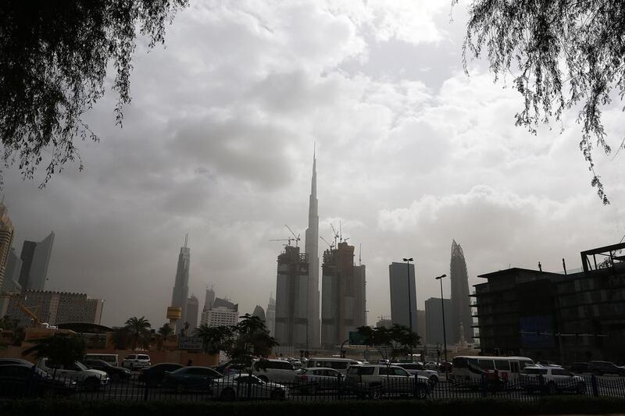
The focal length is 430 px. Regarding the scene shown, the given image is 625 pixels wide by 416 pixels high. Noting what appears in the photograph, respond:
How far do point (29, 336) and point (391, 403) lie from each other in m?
50.5

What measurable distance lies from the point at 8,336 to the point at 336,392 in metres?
57.2

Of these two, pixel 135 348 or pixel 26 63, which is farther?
pixel 135 348

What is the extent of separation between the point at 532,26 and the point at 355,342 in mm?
66333

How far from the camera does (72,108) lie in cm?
995

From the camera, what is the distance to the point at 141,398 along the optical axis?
16453mm

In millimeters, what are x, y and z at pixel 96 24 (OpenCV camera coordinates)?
(-4709, -4002, 9289)

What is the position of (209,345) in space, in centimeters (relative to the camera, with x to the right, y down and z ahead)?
(-1197, 1602, 4966)

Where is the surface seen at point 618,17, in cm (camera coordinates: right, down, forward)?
(596, -372, 830)

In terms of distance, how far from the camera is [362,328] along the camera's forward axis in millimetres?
33719

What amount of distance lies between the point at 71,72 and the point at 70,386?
41.2 feet

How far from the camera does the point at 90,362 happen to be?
32094mm

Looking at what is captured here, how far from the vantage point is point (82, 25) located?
9125mm

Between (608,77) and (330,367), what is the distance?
31904 millimetres

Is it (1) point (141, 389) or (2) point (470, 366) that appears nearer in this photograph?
(1) point (141, 389)

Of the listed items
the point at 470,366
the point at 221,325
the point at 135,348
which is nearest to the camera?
the point at 221,325

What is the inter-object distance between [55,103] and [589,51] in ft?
38.3

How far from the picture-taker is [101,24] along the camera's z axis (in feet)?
30.7

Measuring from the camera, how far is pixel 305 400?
1608 cm

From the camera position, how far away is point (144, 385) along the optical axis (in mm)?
16438

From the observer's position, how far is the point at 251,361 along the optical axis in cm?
1950

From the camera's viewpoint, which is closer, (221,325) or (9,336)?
(221,325)

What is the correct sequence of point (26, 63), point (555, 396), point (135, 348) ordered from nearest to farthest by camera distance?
point (26, 63) < point (555, 396) < point (135, 348)
